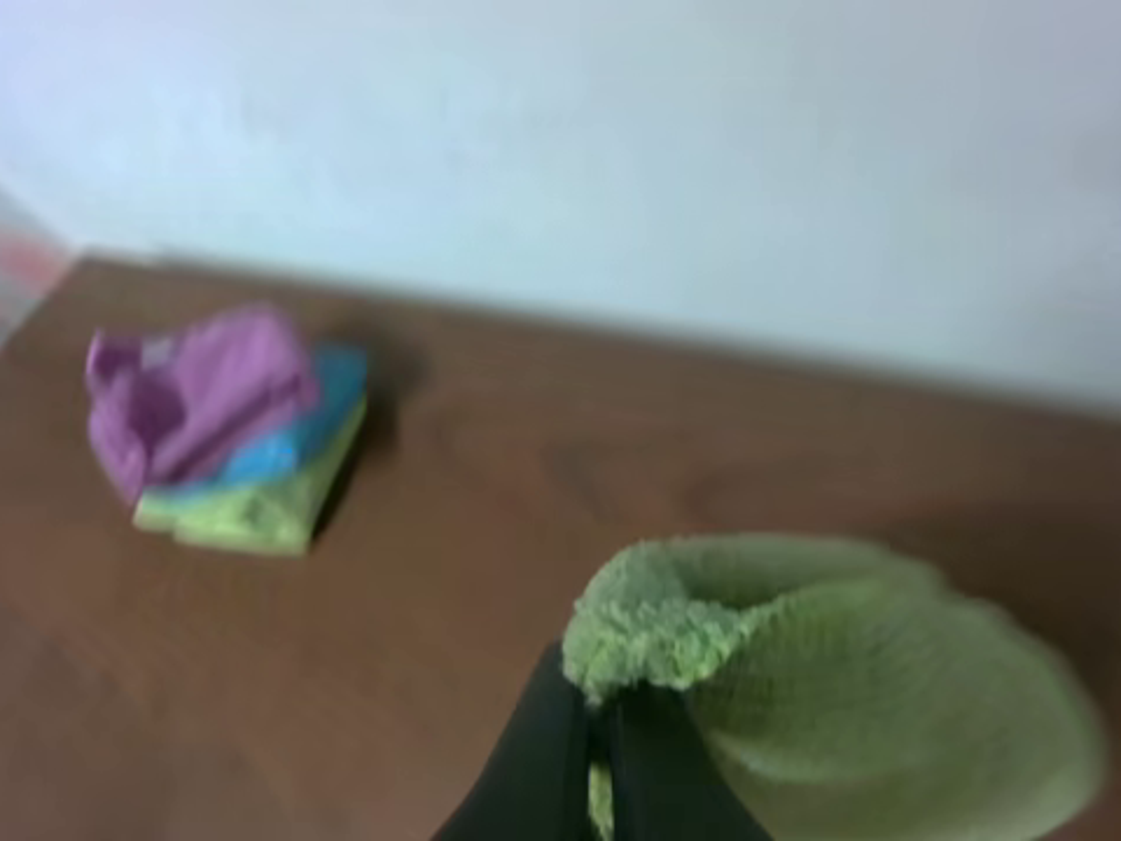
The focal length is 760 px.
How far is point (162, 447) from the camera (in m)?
0.48
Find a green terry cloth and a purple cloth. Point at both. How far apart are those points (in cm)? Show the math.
Green terry cloth: pixel (246, 517), depth: about 52.6 cm
Purple cloth: pixel (204, 386), depth: about 52.6 cm
Gap across the image: about 9.6 cm
Depth gap = 52.6 - 52.6 = 0.0 cm
Distance = sqrt(gap across the image^2 + depth gap^2) = sqrt(9.6^2 + 0.0^2) = 9.6 cm
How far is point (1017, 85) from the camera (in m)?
0.32
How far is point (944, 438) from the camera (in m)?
0.43
